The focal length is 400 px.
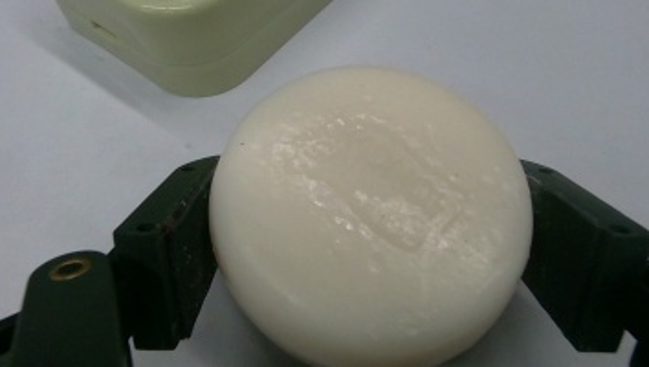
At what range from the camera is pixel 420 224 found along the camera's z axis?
0.220 feet

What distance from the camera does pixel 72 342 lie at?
0.051m

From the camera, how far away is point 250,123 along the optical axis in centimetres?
7.8

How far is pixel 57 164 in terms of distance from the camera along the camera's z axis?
122 mm

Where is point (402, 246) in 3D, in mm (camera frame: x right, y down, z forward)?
(13, 10, 65)

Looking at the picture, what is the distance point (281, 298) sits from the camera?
0.064 meters

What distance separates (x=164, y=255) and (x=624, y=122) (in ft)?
0.458

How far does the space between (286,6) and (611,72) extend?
11.4cm

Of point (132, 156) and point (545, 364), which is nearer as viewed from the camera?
point (545, 364)

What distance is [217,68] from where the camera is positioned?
12.4 cm

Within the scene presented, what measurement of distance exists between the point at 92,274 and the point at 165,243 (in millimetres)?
11

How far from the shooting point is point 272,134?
0.076 m

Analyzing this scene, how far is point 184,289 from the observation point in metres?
0.072

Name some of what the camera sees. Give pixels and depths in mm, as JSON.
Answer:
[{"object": "soap bar", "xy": [371, 219], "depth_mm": 67}, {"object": "soap dish", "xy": [206, 11], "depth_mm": 109}, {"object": "mat", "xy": [563, 50], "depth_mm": 140}]

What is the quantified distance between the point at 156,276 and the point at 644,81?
0.160m

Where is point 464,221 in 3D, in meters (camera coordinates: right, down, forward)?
(0.024, 0.006, 0.067)

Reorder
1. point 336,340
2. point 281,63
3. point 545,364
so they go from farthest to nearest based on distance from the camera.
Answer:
point 281,63, point 545,364, point 336,340

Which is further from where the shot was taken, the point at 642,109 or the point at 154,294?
the point at 642,109
